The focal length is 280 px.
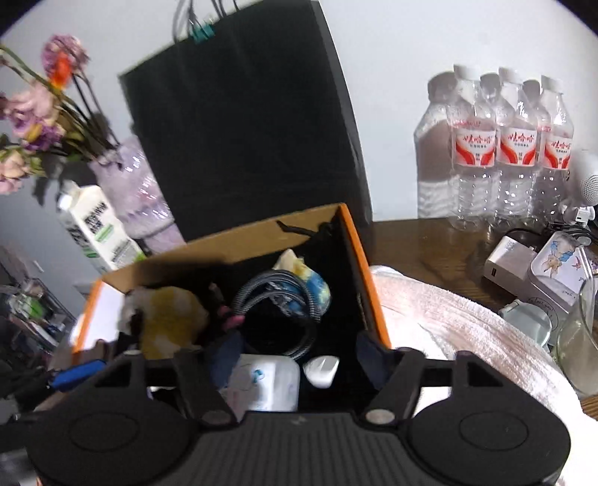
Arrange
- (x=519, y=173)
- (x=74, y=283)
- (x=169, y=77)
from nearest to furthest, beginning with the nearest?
(x=169, y=77) < (x=519, y=173) < (x=74, y=283)

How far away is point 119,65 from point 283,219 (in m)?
0.386

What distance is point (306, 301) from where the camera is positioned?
24.5 cm

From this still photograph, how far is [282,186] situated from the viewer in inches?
11.32

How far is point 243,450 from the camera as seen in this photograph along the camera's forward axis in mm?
45

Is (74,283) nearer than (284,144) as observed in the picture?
No

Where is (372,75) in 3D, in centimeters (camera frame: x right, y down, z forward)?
(8.5, -23.0, 26.2)

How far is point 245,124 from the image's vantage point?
0.815ft

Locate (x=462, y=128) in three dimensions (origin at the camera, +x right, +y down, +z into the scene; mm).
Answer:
(186, -162, 251)

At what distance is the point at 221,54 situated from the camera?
0.661 feet

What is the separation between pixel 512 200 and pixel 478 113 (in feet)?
0.462

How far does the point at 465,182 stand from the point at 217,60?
0.345 meters

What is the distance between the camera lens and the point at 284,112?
0.749ft

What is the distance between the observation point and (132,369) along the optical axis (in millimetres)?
74

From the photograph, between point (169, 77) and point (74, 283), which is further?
point (74, 283)

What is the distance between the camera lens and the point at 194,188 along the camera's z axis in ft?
1.038

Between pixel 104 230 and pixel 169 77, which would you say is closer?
pixel 169 77

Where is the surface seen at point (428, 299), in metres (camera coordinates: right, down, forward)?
(0.114, 0.026, 0.230)

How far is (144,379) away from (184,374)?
0.013 meters

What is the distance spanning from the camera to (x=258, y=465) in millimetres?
42

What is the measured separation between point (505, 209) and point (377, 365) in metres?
0.374

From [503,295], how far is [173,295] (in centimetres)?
34.6

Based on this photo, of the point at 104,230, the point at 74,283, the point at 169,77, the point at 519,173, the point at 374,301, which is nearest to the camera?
the point at 374,301
